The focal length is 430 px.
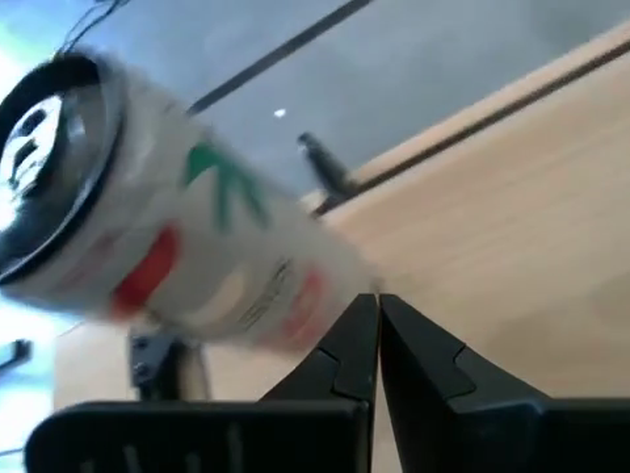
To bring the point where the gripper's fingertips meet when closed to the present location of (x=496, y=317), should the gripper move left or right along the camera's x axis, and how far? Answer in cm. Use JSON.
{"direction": "right", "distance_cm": 6.2}

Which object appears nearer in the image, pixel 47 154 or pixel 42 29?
pixel 47 154

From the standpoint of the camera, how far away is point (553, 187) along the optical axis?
7.36 inches

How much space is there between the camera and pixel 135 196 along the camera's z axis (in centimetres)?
8.2

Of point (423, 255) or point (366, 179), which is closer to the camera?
point (423, 255)

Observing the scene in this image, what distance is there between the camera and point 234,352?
0.767ft

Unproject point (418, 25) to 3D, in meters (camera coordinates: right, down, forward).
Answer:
(0.343, -0.697, 1.389)

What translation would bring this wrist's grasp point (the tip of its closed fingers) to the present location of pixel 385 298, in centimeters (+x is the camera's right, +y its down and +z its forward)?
(0.0, -0.5, -0.7)

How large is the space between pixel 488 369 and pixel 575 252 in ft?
0.453

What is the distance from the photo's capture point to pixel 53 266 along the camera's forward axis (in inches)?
3.10

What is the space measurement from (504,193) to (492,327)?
0.209ft

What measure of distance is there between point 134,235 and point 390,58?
146.3cm

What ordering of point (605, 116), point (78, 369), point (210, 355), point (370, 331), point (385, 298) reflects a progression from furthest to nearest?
point (78, 369) > point (210, 355) > point (605, 116) > point (385, 298) > point (370, 331)

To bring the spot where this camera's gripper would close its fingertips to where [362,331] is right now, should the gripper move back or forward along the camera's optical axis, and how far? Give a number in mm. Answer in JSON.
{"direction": "back", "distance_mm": 28}

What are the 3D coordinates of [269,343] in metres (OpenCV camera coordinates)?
(-0.014, 0.033, 0.131)

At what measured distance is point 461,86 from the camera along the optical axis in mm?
1235

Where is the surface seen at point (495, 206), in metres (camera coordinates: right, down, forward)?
(0.086, -0.014, 0.196)

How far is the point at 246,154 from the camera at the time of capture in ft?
5.042

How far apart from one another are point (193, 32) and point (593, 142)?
212.0 cm

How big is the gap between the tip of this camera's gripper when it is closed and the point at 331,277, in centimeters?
3.5

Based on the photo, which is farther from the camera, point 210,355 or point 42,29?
point 42,29

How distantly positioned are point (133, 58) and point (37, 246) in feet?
7.860

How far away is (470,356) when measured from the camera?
0.069 metres

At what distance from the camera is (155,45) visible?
2089mm

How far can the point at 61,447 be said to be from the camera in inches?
1.44

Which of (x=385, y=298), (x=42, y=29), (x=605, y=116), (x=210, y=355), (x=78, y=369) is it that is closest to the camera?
(x=385, y=298)

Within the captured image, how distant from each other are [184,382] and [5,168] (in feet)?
0.702
